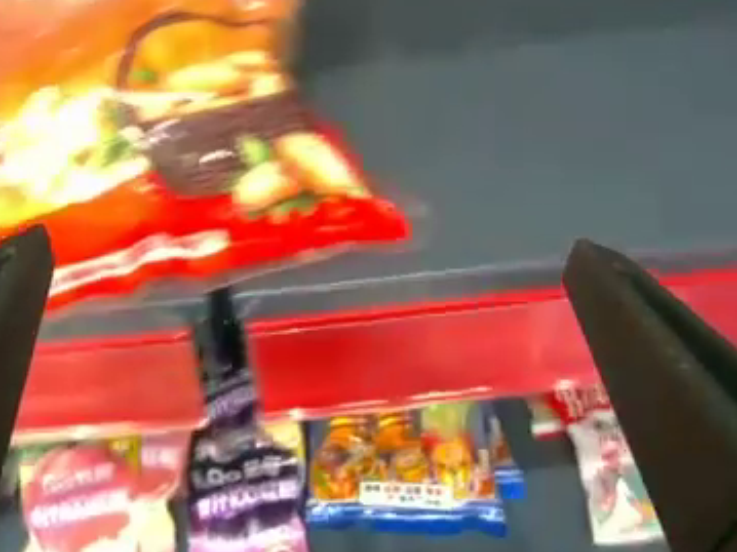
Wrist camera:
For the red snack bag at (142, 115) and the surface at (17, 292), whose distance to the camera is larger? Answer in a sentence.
Given the red snack bag at (142, 115) and the surface at (17, 292), the farther one from the lens is the red snack bag at (142, 115).
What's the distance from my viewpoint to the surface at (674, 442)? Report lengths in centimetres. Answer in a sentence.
In camera coordinates, the surface at (674, 442) has a depth of 10.1 cm.
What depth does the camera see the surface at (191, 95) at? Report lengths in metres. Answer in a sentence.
Along the camera's viewing axis, the surface at (191, 95) is 0.223 m out.
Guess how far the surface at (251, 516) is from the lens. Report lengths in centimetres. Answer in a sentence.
The surface at (251, 516) is at a depth of 58.5 cm.
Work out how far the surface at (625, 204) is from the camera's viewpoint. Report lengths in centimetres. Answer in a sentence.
From the lens, the surface at (625, 204) is about 27.1 cm away.
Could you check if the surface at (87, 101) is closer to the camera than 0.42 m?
Yep
